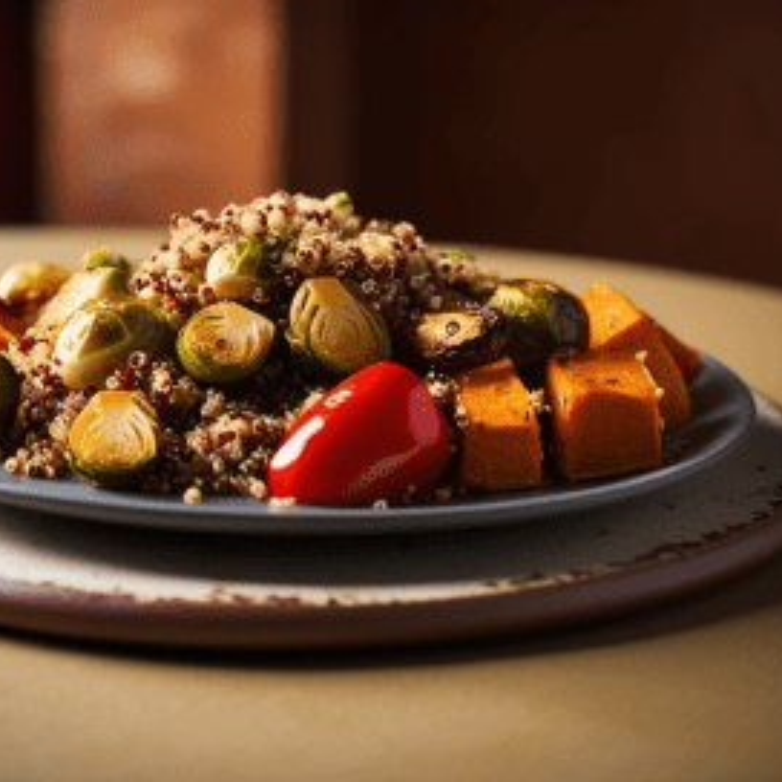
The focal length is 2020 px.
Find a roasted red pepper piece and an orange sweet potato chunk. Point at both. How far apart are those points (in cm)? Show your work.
Roasted red pepper piece: pixel (363, 441), depth ≈ 55.5 cm
Orange sweet potato chunk: pixel (636, 340), depth ≈ 64.9 cm
Difference across the image ≈ 9.7 cm
Depth difference = 64.9 - 55.5 = 9.4 cm
Total distance = √(difference across the image² + depth difference²) = √(9.7² + 9.4²) = 13.5 cm
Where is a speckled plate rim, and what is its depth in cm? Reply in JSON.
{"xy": [280, 616], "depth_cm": 51.5}
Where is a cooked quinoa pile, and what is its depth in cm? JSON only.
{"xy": [277, 389], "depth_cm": 61.8}
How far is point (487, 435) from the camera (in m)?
0.571
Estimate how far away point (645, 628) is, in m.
0.539
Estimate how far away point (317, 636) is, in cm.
51.7
